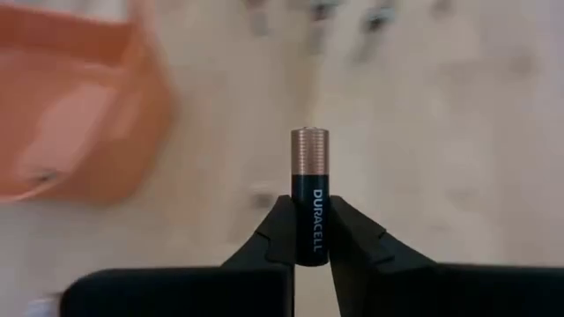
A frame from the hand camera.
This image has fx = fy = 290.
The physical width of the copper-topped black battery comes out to 0.5 inches.
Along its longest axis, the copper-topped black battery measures 1.7 inches.
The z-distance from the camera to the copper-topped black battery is 3.6 inches.
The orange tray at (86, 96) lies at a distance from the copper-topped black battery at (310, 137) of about 9.6 inches.
